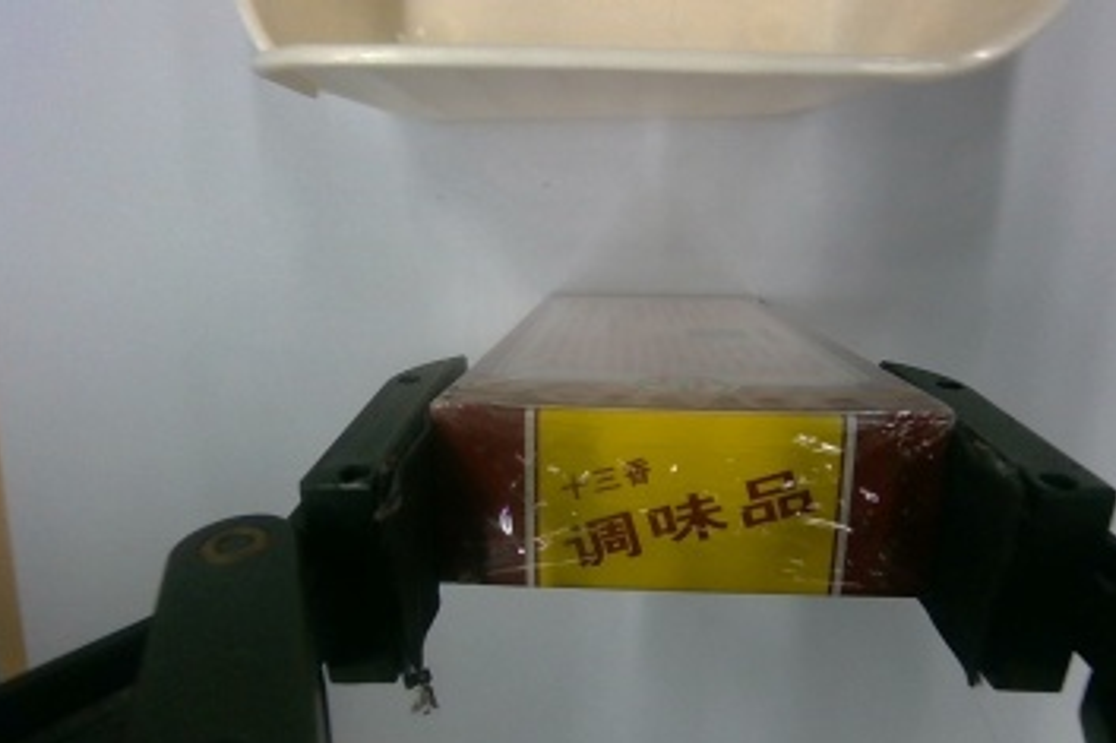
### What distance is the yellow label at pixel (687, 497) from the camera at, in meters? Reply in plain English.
The z-distance from the camera to the yellow label at pixel (687, 497) is 0.072 m.

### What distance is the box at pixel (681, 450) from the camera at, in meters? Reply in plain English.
The z-distance from the camera to the box at pixel (681, 450) is 0.071 m.

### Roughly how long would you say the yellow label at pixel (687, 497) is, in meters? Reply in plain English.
At its longest, the yellow label at pixel (687, 497) measures roughly 0.032 m.

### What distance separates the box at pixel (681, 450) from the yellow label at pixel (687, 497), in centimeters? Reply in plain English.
The Euclidean distance from the box at pixel (681, 450) to the yellow label at pixel (687, 497) measures 0.5 cm.

